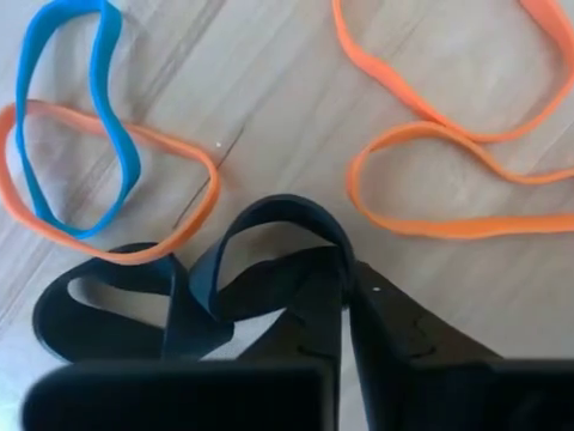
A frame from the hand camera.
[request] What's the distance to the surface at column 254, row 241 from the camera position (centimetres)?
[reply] About 11.1cm
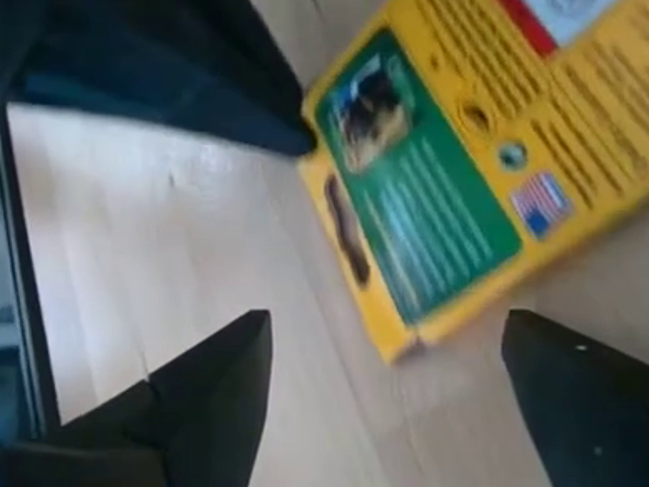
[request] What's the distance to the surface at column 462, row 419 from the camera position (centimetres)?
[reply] About 10.9cm
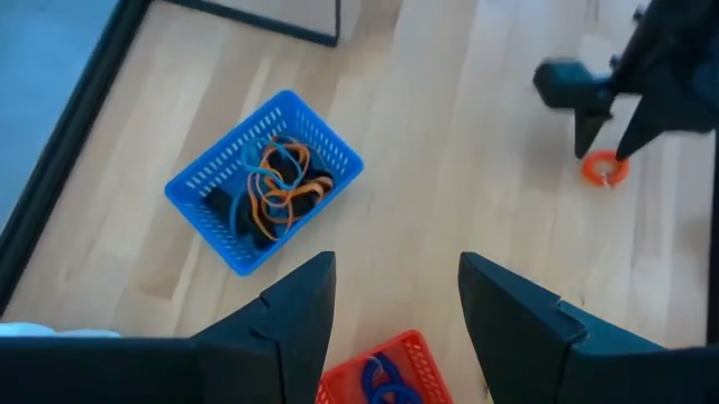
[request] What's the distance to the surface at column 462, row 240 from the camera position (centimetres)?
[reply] About 39.7cm
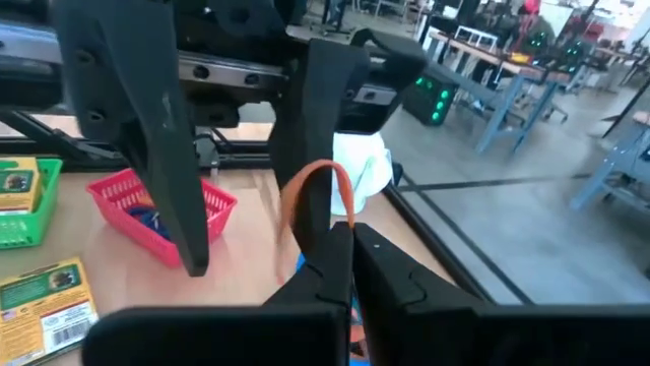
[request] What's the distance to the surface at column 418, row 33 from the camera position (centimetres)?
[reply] About 400.6cm
